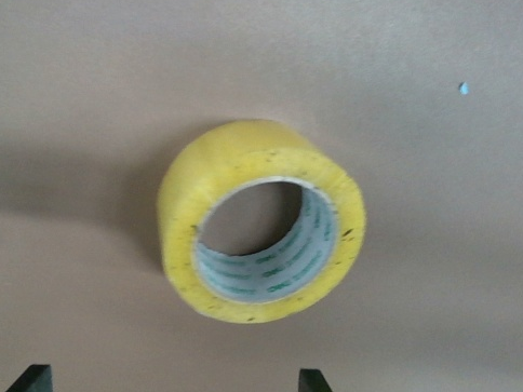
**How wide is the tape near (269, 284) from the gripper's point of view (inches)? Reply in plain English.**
The tape near (269, 284): about 4.7 in.

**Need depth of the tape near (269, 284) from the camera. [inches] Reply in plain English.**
It's about 10.2 in away.

